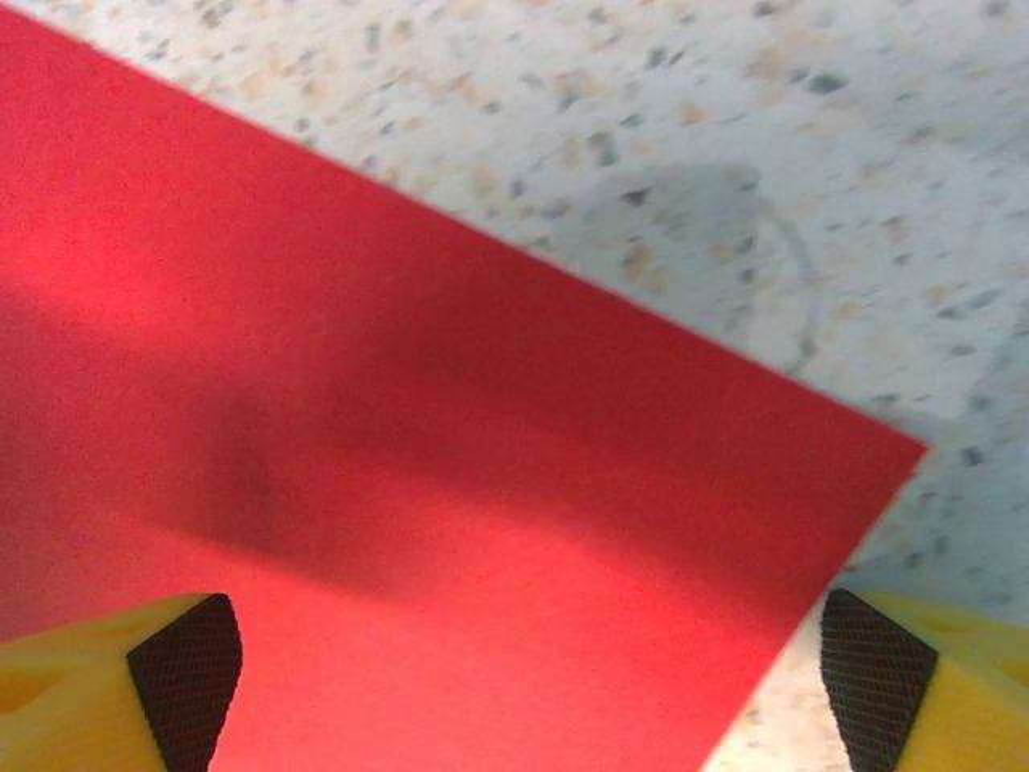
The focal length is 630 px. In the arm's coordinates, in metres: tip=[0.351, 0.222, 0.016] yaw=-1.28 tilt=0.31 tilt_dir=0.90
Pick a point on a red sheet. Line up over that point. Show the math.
Red sheet: at (516, 526)
Spot straight below the gripper: (535, 597)
Offset right in the picture ≈ -0.004 m
Offset up in the picture ≈ 0.012 m
Picture right, in the arm's axes = (cos(yaw), sin(yaw)) = (cos(-1.28), sin(-1.28)) = (0.287, -0.958)
Picture up, in the arm's axes = (-sin(yaw), cos(yaw)) = (0.958, 0.287)
Move = offset right × picture right + offset up × picture up = -0.004 × (0.287, -0.958) + 0.012 × (0.958, 0.287) = (0.010, 0.007) m
Goal = tip + move = (0.351, 0.222) + (0.010, 0.007) = (0.361, 0.229) m
Length of the move = √(0.010² + 0.007²) = 0.012 m
Lined up to begin with (within 0.02 m)? 0.012 < 0.02, so yes
